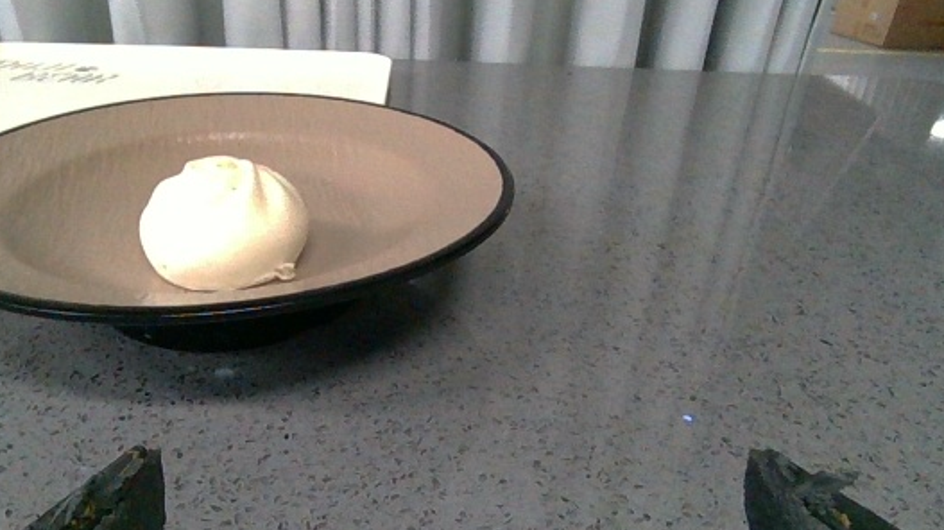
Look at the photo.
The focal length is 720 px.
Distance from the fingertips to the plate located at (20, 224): 22.1 cm.
